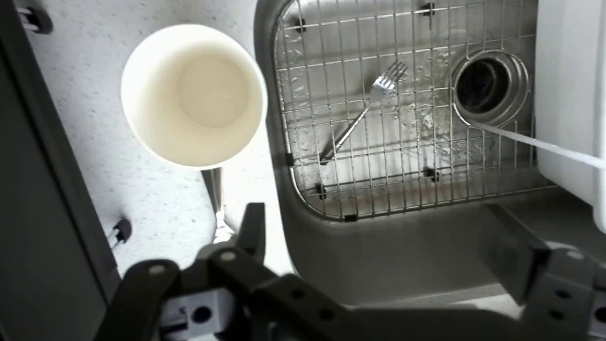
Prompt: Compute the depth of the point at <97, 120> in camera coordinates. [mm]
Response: about 353 mm

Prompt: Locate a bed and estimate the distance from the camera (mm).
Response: No bed in view, so I can't say.

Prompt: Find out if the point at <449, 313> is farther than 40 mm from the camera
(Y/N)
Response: Y

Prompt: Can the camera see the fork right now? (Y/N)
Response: Y

